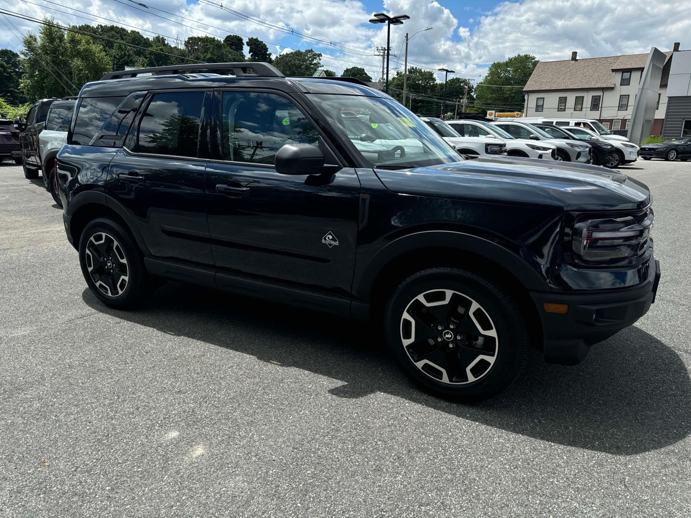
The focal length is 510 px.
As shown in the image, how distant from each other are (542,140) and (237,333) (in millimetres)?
14900

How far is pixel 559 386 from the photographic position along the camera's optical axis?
3.15 m

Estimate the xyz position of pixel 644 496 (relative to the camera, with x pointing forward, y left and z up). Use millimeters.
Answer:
(2211, -1296, -1030)

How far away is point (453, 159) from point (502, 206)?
1.12m

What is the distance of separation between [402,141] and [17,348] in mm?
3100

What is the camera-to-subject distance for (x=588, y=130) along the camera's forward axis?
2327cm

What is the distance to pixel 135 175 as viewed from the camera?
12.9ft

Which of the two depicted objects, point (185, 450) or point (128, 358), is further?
point (128, 358)

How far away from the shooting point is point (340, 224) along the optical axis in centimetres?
306

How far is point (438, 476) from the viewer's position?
2.34 metres

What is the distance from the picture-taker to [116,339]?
3.83 metres

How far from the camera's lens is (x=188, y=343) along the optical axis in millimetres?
3791

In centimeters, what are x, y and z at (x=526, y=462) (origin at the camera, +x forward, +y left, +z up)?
(244, -87, -98)

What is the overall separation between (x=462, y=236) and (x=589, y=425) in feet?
4.05

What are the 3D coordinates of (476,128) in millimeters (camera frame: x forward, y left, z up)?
(14609, -3758, 3746)

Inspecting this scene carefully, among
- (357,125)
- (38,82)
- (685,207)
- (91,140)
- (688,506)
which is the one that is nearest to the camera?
(688,506)

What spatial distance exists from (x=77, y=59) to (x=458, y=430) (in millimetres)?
59285

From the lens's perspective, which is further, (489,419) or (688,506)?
(489,419)

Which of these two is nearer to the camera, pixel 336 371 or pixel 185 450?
pixel 185 450

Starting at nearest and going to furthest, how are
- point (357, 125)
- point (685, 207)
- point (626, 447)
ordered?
1. point (626, 447)
2. point (357, 125)
3. point (685, 207)

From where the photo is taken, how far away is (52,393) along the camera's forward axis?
3033 millimetres

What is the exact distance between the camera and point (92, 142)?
431cm

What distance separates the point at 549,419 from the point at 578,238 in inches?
40.5
